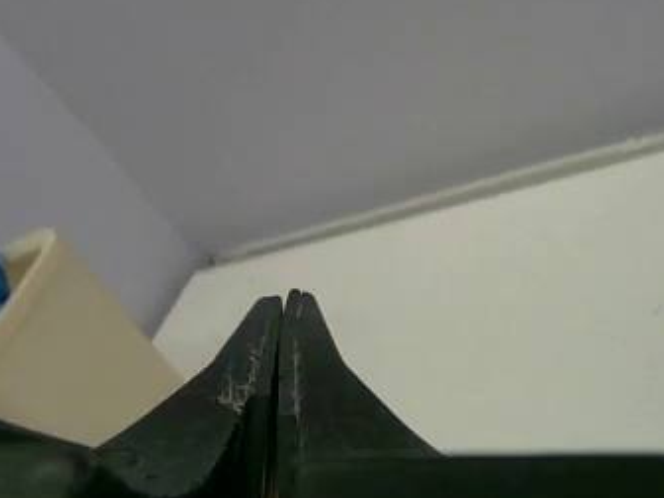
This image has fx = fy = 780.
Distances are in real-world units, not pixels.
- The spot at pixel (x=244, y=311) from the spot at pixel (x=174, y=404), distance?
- approx 0.838 m
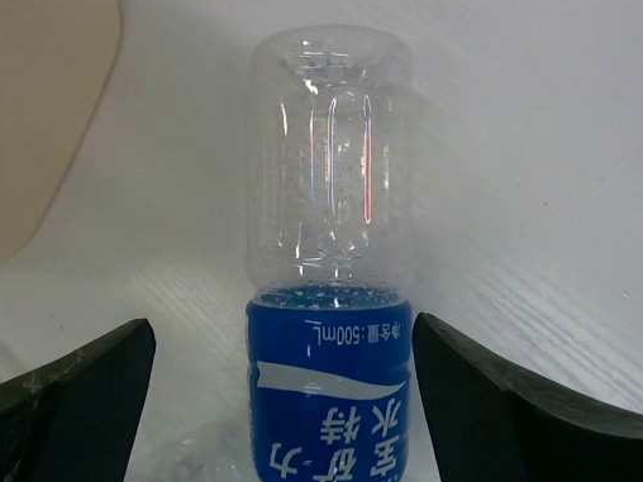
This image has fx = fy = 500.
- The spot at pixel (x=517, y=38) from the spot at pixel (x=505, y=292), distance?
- approx 0.108 m
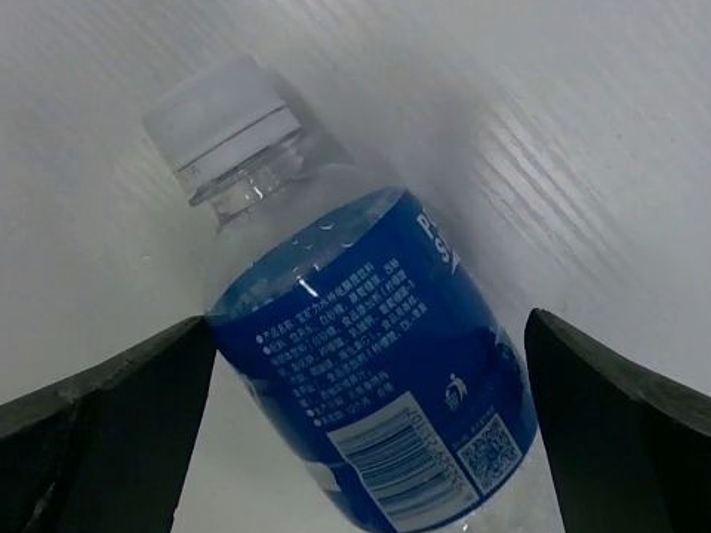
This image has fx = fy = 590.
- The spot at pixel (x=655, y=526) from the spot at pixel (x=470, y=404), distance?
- approx 0.058 m
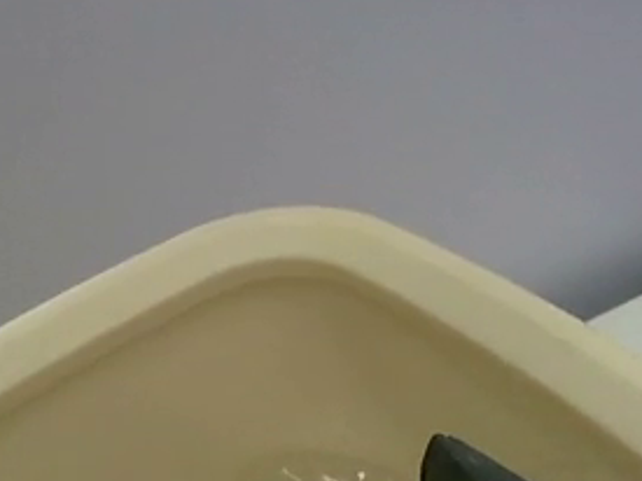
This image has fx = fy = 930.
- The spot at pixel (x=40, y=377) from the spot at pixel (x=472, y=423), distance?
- approx 0.123 m
